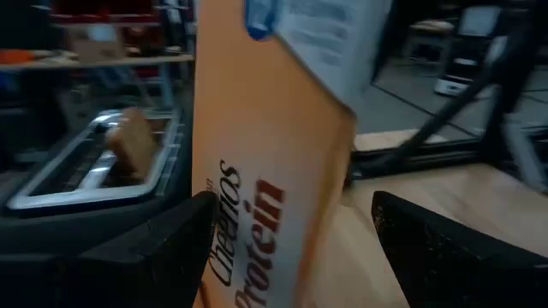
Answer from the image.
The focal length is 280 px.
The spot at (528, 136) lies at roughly 0.51 m from the camera.
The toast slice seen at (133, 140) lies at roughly 0.25 m from the camera.
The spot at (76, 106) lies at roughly 3.08 m from the camera.
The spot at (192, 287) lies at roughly 0.08 m from the camera.
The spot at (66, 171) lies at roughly 0.22 m from the camera.
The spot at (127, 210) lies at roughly 0.18 m from the camera.
